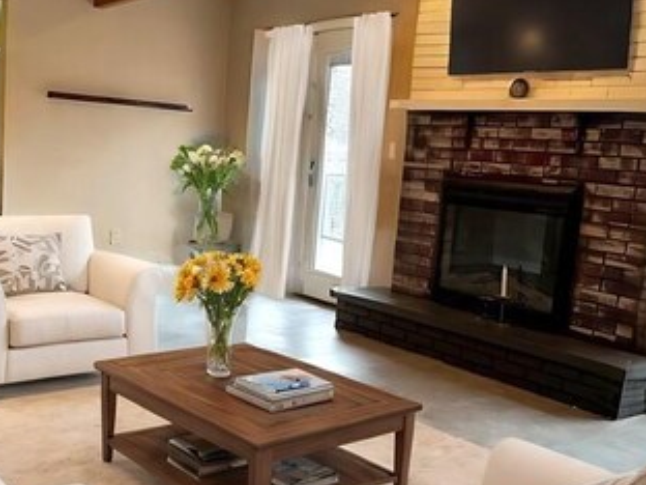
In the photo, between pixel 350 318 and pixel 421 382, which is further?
pixel 350 318

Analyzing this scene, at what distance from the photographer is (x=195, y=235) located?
7486 mm

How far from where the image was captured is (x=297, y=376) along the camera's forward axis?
3.06 metres

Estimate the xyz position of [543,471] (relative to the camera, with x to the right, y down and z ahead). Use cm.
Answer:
(54, 56, 200)

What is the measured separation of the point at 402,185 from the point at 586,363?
2.11 metres

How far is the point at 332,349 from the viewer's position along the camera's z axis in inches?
208

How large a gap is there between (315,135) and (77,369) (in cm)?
351

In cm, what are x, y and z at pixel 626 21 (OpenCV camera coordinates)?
(163, -119, 458)

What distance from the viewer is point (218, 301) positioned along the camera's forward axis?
10.0ft

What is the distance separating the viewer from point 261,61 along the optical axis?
731cm

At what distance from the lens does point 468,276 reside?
5.48m

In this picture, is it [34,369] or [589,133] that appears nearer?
[34,369]

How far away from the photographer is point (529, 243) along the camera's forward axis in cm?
511

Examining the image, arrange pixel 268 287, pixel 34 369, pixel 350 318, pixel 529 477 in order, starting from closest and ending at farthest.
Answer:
pixel 529 477 → pixel 34 369 → pixel 350 318 → pixel 268 287

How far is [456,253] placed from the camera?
219 inches

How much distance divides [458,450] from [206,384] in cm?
125

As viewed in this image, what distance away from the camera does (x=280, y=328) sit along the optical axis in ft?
19.0

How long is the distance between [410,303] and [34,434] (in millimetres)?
2816

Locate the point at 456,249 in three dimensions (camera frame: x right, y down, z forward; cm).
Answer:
(89, 5, 556)

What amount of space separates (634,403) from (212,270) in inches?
98.8

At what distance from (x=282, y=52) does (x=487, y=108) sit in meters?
2.36

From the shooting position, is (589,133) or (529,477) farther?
(589,133)

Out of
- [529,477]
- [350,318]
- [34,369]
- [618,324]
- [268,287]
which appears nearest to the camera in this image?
[529,477]
